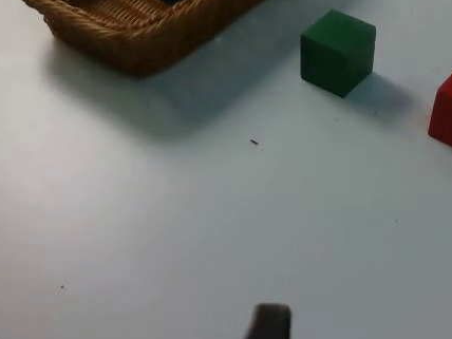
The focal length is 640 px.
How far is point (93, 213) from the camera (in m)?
0.505
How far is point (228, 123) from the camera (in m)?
0.571
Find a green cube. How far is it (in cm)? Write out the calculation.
Pixel: (339, 43)
Endpoints: (322, 87), (351, 17)
Size in the image = √((351 − 322)² + (87 − 17)²) = 76 px
Physical size ≈ 6.7 cm
Distance from the camera = focal length × physical size / size in the image = 640 × 6.7 / 76 = 56.4 cm
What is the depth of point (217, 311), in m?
0.444
